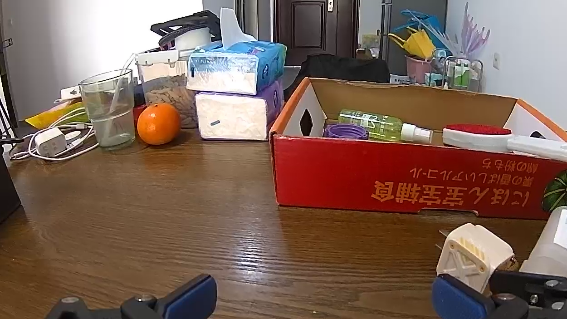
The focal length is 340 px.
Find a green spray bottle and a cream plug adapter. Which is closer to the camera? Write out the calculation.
Green spray bottle: pixel (384, 124), depth ≈ 43.7 cm
Cream plug adapter: pixel (472, 257), depth ≈ 20.0 cm
Comparison: 20.0 < 43.7
Closer: cream plug adapter
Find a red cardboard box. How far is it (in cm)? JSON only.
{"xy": [432, 188], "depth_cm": 29.1}
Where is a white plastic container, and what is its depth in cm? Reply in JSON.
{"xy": [563, 245], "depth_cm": 16.7}
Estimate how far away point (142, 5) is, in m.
2.22
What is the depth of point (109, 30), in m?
2.33
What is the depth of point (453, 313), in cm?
11.6
